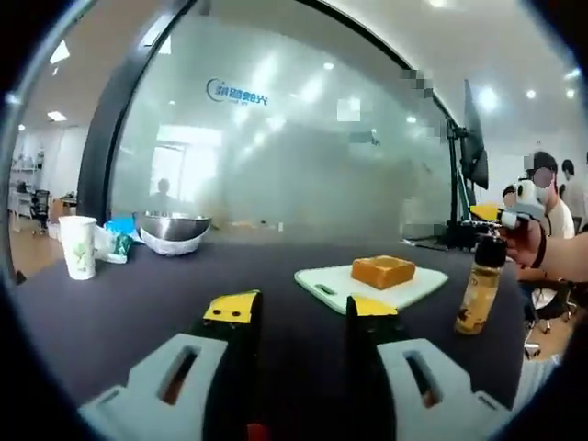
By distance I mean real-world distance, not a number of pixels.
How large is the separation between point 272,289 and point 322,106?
30.58 inches

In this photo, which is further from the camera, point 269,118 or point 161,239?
point 269,118

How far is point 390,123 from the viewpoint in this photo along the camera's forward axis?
101.5 centimetres

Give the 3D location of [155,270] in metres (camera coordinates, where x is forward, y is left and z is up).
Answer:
(0.248, 0.239, -0.096)

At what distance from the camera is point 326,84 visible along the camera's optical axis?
2.518 feet

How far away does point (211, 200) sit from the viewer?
57.4 centimetres

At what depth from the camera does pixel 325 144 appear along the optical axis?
0.78m

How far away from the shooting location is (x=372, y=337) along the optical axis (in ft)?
0.21

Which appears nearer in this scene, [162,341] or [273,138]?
[162,341]

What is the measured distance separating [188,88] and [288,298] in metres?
0.70

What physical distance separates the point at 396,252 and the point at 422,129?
4.104ft

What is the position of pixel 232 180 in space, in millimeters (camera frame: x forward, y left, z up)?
(604, 217, 107)

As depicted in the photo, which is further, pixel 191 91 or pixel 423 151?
pixel 423 151

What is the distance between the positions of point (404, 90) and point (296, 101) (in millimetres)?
1085

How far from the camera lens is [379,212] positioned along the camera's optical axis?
981 millimetres

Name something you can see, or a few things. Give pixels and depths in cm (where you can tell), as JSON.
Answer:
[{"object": "steel bowl", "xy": [175, 230], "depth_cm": 31.2}, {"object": "monitor", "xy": [476, 156]}, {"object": "pepper bottle", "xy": [480, 294]}, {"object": "paper cup", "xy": [78, 273]}, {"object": "white cutting board", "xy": [331, 285], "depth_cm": 28.5}]

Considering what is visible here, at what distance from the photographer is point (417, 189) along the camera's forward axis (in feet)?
3.93

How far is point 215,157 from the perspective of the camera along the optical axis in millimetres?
567
